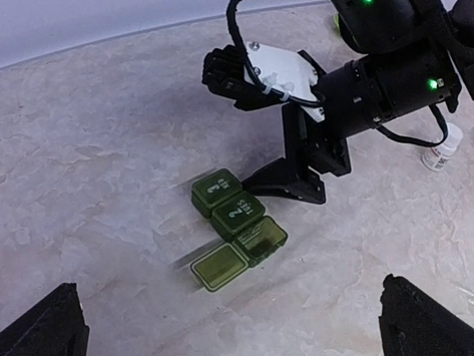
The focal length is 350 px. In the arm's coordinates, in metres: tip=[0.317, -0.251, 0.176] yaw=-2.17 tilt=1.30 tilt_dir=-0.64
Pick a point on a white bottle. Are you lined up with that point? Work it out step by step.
White bottle: at (437, 155)
Spot straight below the gripper: below the picture
Offset right in the picture ≈ 0.282 m
Offset up in the picture ≈ 0.225 m
Picture right, in the arm's axes = (cos(yaw), sin(yaw)) = (cos(-2.17), sin(-2.17)) = (-0.564, -0.826)
Picture up, in the arm's axes = (-sin(yaw), cos(yaw)) = (0.826, -0.564)
Move = offset right × picture right + offset up × picture up = 0.282 × (-0.564, -0.826) + 0.225 × (0.826, -0.564) = (0.027, -0.360) m
Target = tip + move = (0.317, -0.251) + (0.027, -0.360) = (0.344, -0.611) m
Length of the move = √(0.027² + (-0.360)²) = 0.361 m
Lined up (within 0.02 m)? 0.361 ≥ 0.02, so no
